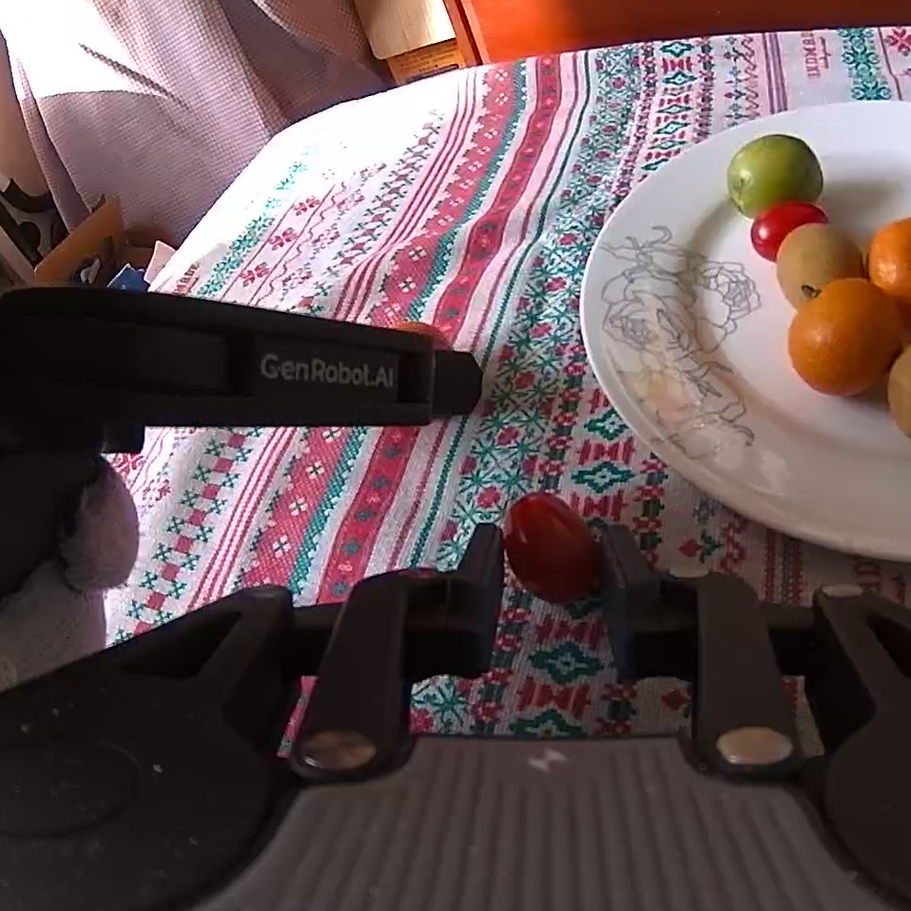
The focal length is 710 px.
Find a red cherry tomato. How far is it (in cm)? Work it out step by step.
Position in the image: (552, 549)
Opposite edges: (552, 494), (552, 602)
Size in pixels = 602 − 494 = 108 px
Real size ≈ 2.1 cm
Depth = focal length × real size ÷ size in pixels = 710 × 2.1 ÷ 108 = 13.8 cm
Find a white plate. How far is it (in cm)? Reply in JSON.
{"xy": [684, 313], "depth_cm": 21.2}
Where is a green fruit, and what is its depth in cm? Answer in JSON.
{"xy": [773, 171], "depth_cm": 21.7}
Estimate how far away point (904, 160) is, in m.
0.239
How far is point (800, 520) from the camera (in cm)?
14.7
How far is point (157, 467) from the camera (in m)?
0.241
